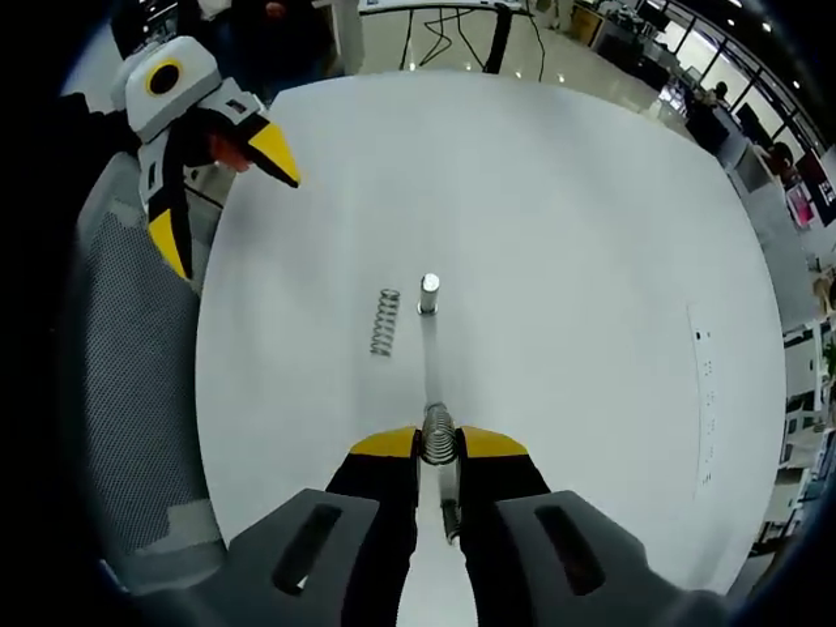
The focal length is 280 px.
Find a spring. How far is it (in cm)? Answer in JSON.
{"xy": [389, 297], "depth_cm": 22.4}
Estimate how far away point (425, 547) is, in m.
0.164
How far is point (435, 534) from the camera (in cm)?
16.9
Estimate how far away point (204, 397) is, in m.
0.190
